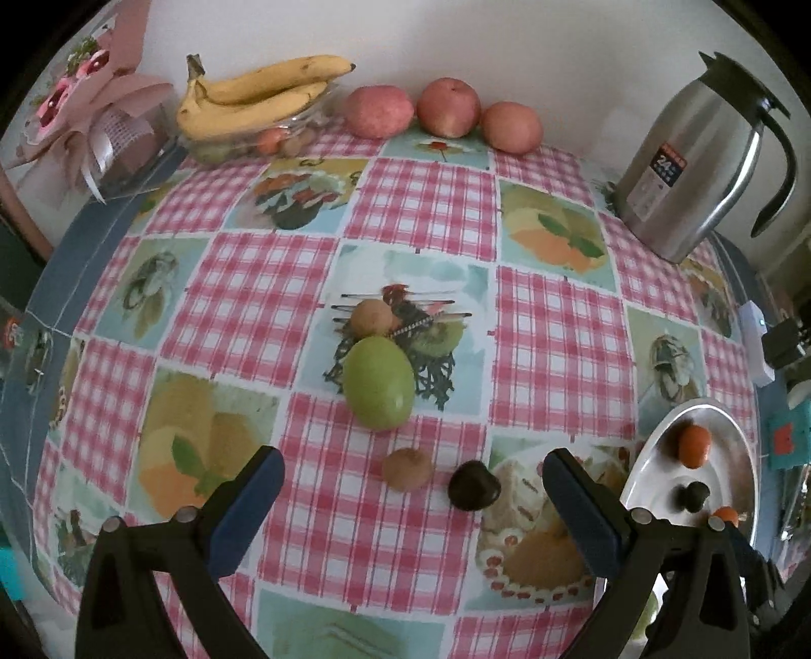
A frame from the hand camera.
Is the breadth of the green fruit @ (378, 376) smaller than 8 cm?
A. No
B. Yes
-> B
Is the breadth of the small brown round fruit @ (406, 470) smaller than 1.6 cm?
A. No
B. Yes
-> A
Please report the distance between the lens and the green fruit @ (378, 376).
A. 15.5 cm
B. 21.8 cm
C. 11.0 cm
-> A
